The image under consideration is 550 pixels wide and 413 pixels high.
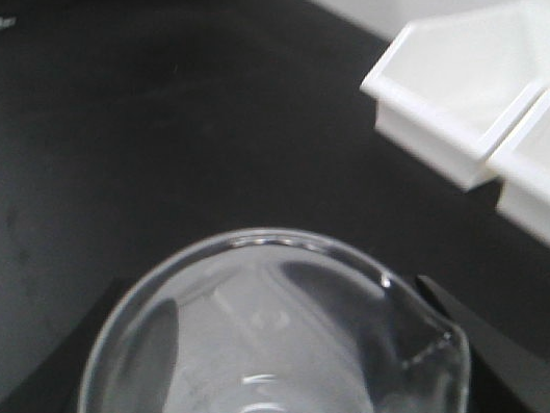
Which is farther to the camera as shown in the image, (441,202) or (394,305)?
(441,202)

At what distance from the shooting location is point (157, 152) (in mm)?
518

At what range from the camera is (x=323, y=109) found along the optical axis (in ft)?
2.001

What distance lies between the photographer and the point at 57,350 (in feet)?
0.299

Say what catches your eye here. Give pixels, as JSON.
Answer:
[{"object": "beaker", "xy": [276, 337]}]

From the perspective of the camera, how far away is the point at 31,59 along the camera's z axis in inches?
26.06

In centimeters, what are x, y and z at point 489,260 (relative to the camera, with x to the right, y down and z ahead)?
(17.5, 4.4, 43.1)

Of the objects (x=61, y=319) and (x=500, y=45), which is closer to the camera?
(x=61, y=319)

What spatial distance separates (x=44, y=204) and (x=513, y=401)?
0.440 metres

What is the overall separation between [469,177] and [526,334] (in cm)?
16.4

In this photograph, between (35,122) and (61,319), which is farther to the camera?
(35,122)

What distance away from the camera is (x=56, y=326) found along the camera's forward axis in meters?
0.359

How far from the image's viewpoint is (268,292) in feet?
0.374

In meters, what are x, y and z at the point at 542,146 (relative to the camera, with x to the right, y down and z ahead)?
(0.232, -0.053, 0.453)

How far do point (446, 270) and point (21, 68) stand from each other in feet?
1.817

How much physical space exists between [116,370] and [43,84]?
603mm

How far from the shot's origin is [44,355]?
0.342m

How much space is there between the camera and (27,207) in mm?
446
